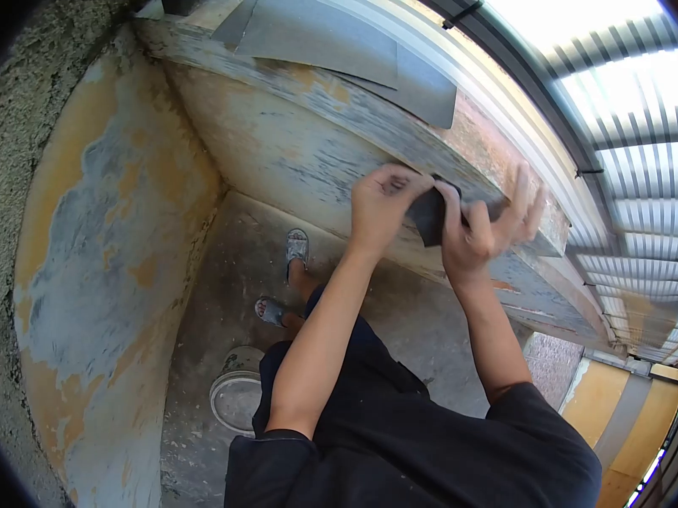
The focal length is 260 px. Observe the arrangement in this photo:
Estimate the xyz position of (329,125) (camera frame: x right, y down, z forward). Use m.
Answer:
(-0.013, -0.162, 0.301)

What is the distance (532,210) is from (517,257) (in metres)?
0.293

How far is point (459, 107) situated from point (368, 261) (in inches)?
8.11

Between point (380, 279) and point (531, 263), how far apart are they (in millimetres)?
1091

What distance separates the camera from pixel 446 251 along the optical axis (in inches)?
12.11

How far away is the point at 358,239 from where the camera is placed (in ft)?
1.036

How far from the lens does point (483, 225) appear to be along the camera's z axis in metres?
0.253

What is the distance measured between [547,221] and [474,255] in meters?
0.148

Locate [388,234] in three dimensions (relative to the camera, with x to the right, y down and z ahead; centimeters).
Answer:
(5.9, -2.3, 30.5)

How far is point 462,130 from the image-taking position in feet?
0.727

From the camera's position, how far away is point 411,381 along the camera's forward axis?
0.488 m

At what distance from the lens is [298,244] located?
1254 millimetres

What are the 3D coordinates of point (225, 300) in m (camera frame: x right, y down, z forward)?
(-0.574, 0.236, 1.218)

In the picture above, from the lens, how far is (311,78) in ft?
0.640

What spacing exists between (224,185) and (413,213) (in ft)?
2.961

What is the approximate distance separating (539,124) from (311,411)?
439mm

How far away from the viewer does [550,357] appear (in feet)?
8.218

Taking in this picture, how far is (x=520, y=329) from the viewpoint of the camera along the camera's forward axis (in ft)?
6.639
